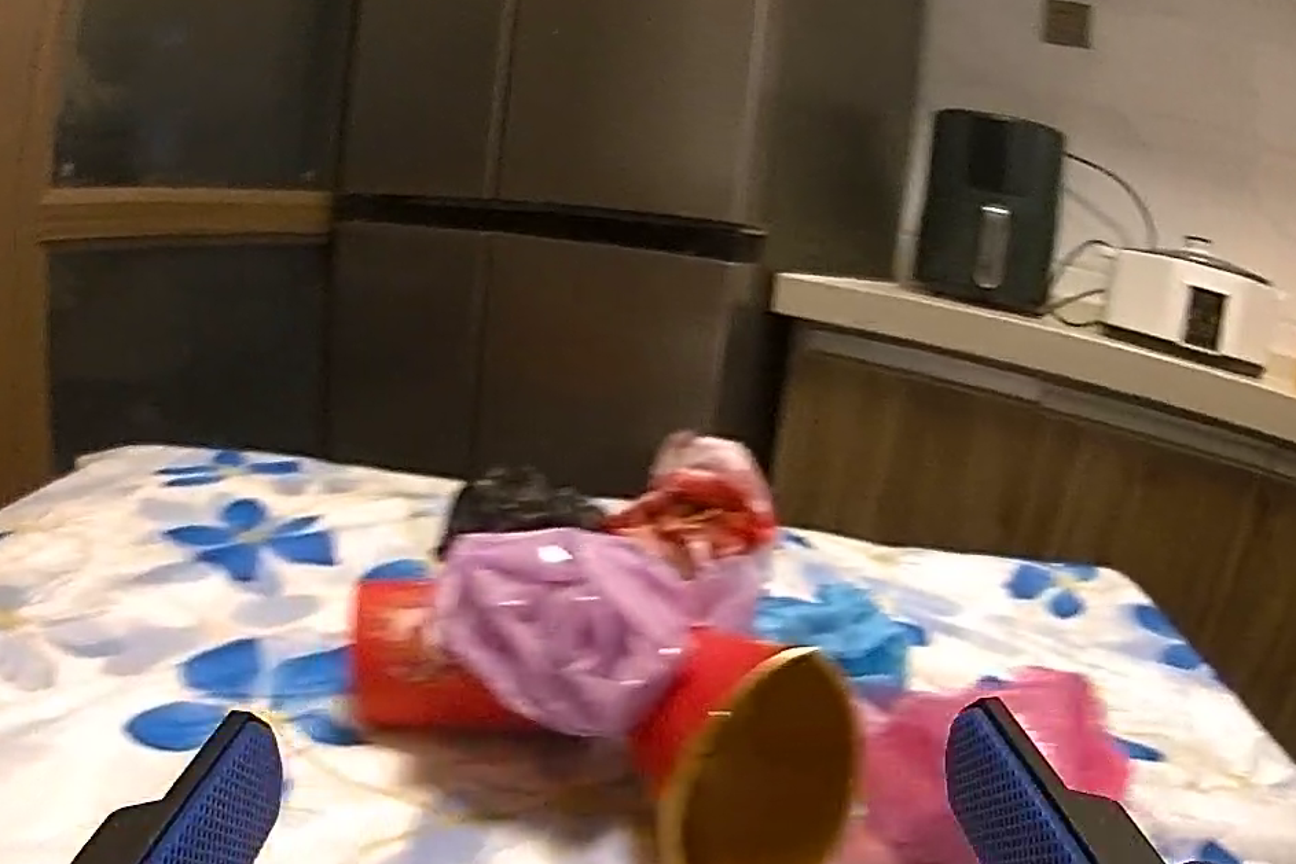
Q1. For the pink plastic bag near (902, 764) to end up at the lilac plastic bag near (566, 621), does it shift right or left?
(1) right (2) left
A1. (2) left

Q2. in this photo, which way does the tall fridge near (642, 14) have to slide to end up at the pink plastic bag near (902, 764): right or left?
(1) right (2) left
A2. (1) right

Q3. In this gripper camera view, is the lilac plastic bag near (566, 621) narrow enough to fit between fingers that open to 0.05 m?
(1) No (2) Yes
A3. (1) No

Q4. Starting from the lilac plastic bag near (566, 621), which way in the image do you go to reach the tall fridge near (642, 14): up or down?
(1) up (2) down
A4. (1) up

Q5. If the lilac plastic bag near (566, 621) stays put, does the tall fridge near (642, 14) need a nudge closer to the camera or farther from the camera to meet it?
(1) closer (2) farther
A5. (1) closer

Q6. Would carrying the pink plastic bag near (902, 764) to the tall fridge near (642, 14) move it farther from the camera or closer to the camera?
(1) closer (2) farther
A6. (2) farther

